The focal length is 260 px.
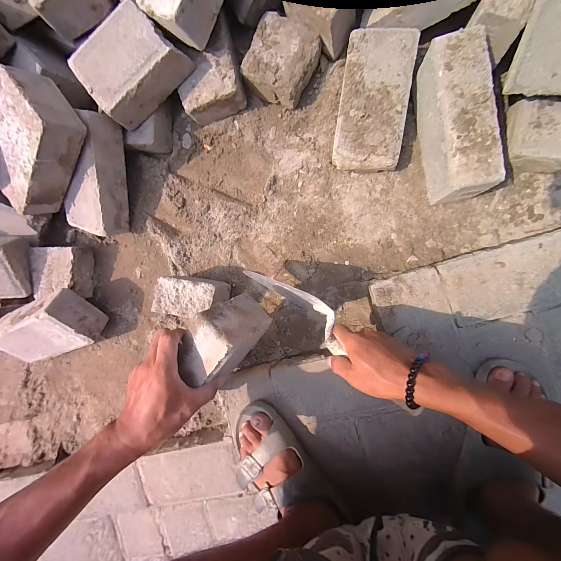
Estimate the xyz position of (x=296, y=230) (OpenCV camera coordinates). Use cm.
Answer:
(3.1, -9.6, 49.7)

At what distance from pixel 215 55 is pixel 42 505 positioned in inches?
24.53

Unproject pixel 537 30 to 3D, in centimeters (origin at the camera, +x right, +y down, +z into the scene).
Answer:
(31.6, -30.8, 32.0)

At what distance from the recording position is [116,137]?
0.46 m

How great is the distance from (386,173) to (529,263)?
9.96 inches

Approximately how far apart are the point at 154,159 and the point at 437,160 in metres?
0.52

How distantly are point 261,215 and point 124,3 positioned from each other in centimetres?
37.0

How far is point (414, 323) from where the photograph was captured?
415 millimetres

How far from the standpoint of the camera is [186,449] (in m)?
0.49

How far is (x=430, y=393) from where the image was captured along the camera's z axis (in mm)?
265

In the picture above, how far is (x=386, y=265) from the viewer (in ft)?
1.58

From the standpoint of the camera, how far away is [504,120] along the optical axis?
0.42 metres

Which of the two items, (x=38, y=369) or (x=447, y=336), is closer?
(x=447, y=336)

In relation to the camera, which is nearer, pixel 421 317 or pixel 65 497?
pixel 65 497

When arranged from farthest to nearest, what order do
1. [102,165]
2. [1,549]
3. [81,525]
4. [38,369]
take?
[38,369] > [81,525] > [102,165] > [1,549]

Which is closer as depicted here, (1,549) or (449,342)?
(1,549)

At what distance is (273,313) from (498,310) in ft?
1.20

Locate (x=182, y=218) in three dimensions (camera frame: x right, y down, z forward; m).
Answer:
(-0.203, -0.128, 0.536)

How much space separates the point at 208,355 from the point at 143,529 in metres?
0.50

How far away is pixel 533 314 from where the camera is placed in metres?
0.39

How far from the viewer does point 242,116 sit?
1.649ft

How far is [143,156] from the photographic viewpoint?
1.717ft

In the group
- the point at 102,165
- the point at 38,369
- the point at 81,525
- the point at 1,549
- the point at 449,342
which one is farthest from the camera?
the point at 38,369
